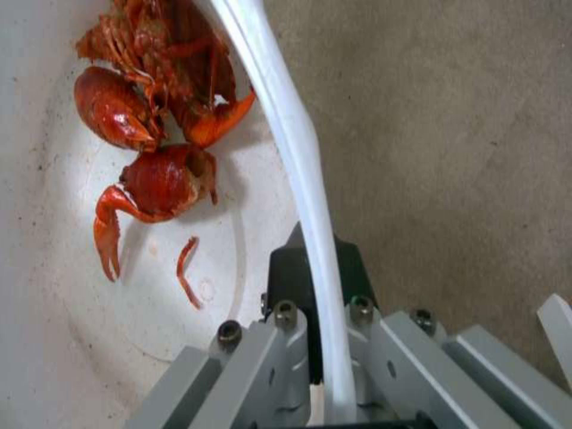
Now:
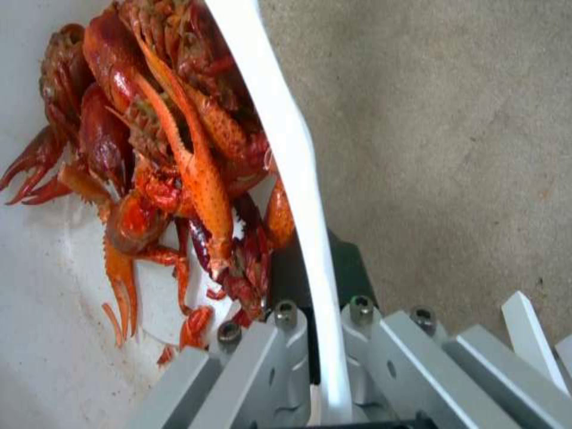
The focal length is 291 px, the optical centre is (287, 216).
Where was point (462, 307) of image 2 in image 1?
[494, 317]
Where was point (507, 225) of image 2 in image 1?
[537, 227]
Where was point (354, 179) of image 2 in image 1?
[372, 196]
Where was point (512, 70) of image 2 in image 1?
[531, 70]
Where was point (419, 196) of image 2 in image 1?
[441, 207]
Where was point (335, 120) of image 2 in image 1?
[348, 139]
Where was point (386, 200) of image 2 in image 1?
[407, 214]
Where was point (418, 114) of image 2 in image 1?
[435, 124]
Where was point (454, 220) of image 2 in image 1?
[479, 228]
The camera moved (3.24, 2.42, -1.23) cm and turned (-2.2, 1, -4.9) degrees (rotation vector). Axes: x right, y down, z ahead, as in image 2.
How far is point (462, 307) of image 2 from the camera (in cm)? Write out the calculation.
Match in image 1: (494, 317)
Lens distortion: small, but non-square pixels can throw off triangulation
Depth ≈ 72.5 cm
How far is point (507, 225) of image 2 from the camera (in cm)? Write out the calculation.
Match in image 1: (537, 227)
Lens distortion: small
With the camera's turn undone = (537, 227) rotated by (2.2, -1, 4.9) degrees = (526, 236)
Shift in x = 526 − 507 = 19 px
Pixels from centre = 526 − 287 = 239 px
Depth = (focal length × move right − pixels from centre × move ahead) ÷ shift = (291 × 3.24 − 239 × (-1.23)) ÷ 19 = (942.84 − (-293.97)) ÷ 19 = 1236.81 ÷ 19 = 65.1 cm
